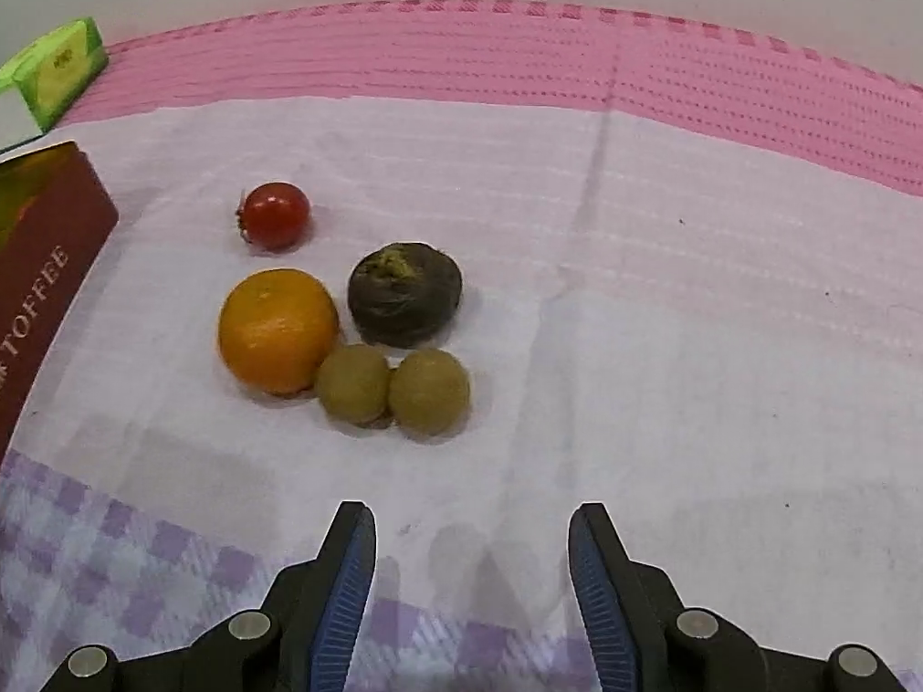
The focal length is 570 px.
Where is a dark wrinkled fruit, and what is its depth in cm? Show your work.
Location: (403, 295)
Opposite edges: (347, 295), (461, 295)
Apparent size = 461 − 347 = 114 px
Real size ≈ 3.8 cm
Distance = focal length × real size ÷ apparent size = 570 × 3.8 ÷ 114 = 19.0 cm
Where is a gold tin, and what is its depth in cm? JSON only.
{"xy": [9, 339], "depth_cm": 18.0}
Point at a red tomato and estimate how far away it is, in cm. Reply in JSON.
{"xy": [276, 215], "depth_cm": 21.0}
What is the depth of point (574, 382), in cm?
17.9
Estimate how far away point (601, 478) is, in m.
0.160
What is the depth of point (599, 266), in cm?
20.6
